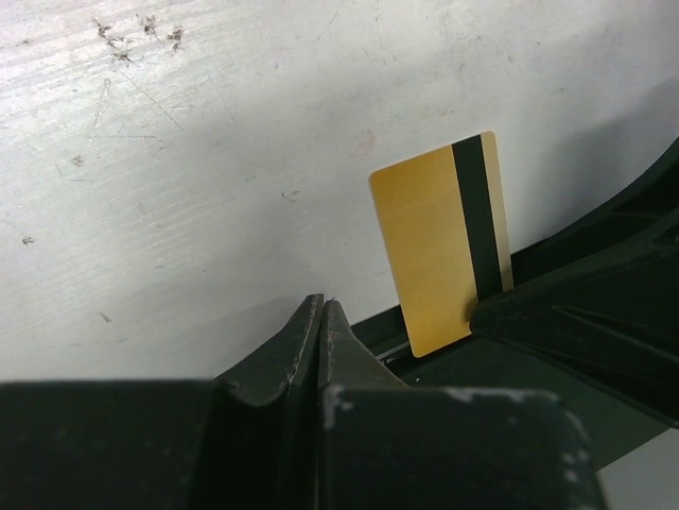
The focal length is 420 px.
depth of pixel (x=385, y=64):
14.0 cm
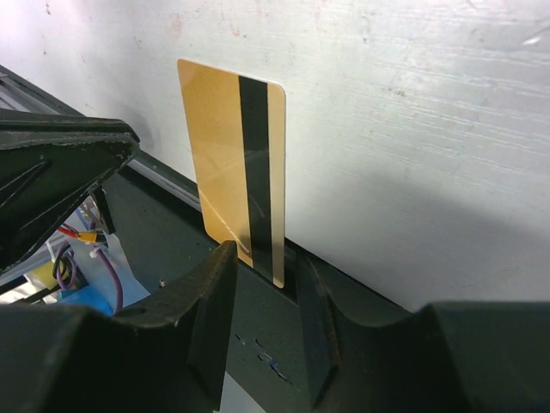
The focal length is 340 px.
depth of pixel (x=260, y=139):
11.3 cm
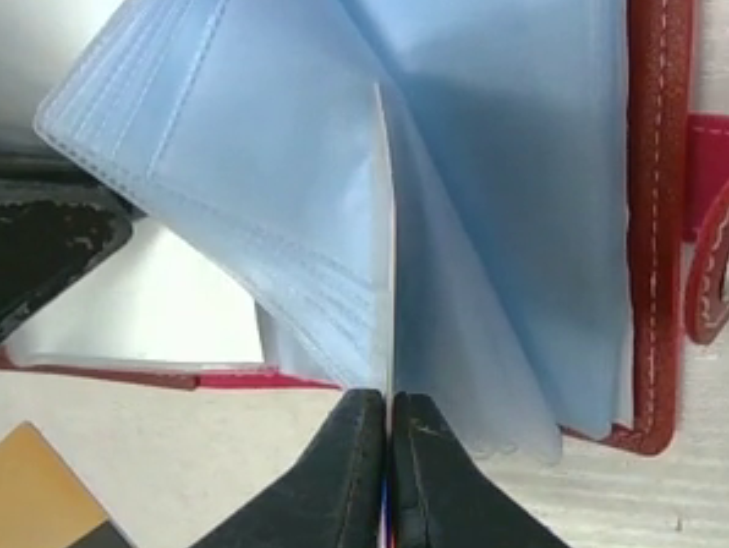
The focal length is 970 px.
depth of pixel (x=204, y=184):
18.5 cm
